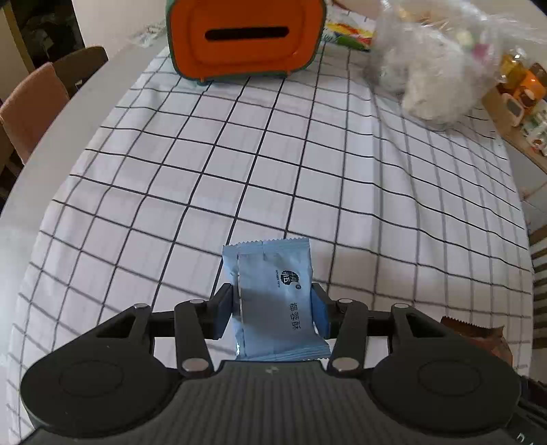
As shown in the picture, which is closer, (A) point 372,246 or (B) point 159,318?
(B) point 159,318

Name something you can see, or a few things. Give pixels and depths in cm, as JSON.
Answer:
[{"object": "checked cloth", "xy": [307, 170], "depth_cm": 26.3}, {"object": "light blue snack packet", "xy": [273, 294], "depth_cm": 13.5}]

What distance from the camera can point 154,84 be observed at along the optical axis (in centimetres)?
29.5

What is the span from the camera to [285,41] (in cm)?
26.0

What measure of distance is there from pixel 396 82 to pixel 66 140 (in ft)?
1.573

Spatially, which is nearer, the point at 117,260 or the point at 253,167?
the point at 117,260

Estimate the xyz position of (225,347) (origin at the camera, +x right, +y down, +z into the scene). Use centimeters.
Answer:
(-3.7, 9.6, 18.8)

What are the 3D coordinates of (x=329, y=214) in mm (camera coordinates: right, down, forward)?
(57, -13, 245)

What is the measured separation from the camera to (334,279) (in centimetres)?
22.1

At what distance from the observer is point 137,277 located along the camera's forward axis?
0.662 ft

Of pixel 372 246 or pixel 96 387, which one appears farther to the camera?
pixel 372 246

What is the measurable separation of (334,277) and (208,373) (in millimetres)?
179

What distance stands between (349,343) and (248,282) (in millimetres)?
77

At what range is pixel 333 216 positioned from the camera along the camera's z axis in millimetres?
245

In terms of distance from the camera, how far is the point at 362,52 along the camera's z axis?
38.6cm

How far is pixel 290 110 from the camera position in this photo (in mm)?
297

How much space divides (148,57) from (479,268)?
591 mm

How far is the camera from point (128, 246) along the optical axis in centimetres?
21.1
